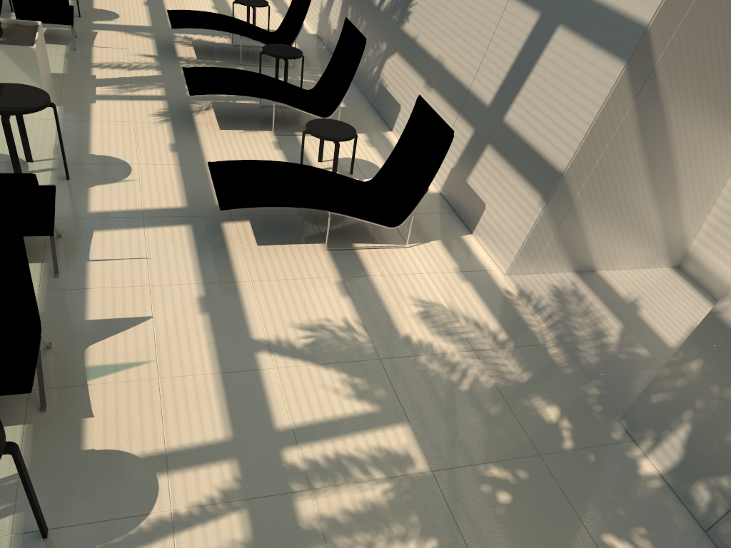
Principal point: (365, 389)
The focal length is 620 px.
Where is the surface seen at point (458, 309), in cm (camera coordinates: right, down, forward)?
(82, -71, 550)

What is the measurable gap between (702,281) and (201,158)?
18.1 ft

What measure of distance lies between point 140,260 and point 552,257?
382 centimetres

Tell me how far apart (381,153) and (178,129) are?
8.07ft

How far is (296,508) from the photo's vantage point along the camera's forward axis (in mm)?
3723

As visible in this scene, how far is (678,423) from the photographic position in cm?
426

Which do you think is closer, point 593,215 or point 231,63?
point 593,215

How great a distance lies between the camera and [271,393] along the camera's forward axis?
440 centimetres

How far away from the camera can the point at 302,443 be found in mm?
4101

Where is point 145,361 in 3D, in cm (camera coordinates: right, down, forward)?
(-157, -20, 445)

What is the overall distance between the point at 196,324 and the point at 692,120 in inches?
180

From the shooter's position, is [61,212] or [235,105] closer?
[61,212]

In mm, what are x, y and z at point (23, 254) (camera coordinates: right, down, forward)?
(-2145, -849, 3900)

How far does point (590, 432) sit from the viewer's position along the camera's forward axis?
458 centimetres

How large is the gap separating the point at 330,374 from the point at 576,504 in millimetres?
1935

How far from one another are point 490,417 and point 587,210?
2507mm

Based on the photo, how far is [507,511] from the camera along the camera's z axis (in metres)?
3.93

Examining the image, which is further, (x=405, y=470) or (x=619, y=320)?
(x=619, y=320)

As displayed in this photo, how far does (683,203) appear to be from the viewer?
6.06m

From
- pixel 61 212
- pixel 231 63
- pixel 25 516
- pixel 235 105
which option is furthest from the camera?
pixel 231 63

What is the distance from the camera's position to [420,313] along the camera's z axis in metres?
5.37

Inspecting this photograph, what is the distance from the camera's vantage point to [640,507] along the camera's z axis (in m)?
4.12

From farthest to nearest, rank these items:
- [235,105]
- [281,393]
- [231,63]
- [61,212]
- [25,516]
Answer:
1. [231,63]
2. [235,105]
3. [61,212]
4. [281,393]
5. [25,516]
